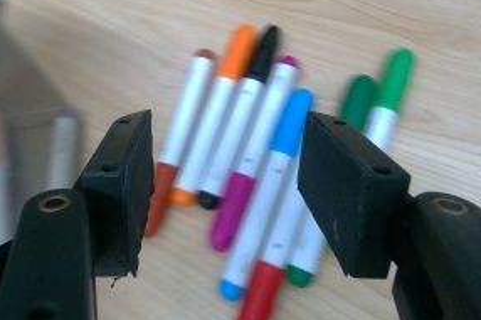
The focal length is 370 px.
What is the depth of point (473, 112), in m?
0.225
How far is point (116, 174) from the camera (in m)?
0.073
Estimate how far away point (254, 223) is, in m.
0.212
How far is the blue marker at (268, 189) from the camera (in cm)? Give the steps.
Real size ≈ 13.5 cm
Endpoints: (228, 299), (306, 89)
Apparent size = √((306 - 228)² + (299 - 89)²) = 224 px
Distance from the camera = focal length × real size / apparent size = 370 × 13.5 / 224 = 22.3 cm
